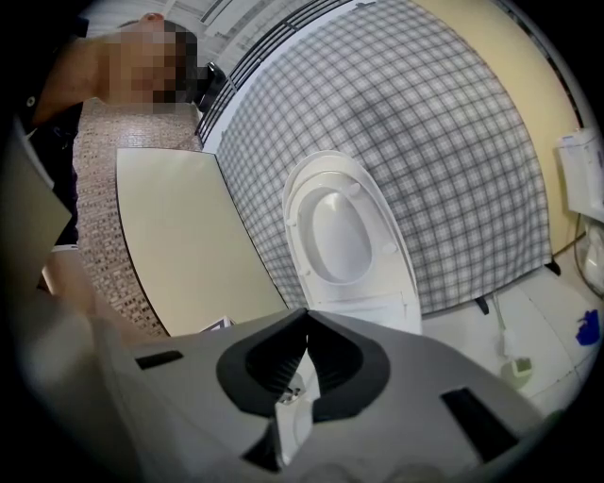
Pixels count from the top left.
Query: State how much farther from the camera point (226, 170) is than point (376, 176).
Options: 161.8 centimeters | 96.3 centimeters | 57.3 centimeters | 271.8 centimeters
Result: 57.3 centimeters
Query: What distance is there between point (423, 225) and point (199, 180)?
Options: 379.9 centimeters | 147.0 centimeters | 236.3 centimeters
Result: 147.0 centimeters
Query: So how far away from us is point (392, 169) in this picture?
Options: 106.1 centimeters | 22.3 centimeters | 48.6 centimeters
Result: 48.6 centimeters
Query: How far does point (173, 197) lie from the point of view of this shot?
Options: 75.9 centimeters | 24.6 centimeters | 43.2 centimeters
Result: 75.9 centimeters
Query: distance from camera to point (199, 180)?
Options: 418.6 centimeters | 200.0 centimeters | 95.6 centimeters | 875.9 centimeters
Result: 95.6 centimeters
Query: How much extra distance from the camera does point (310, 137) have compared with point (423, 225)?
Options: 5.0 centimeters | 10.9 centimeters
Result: 10.9 centimeters
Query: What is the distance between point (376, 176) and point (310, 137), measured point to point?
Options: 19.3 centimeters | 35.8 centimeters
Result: 35.8 centimeters
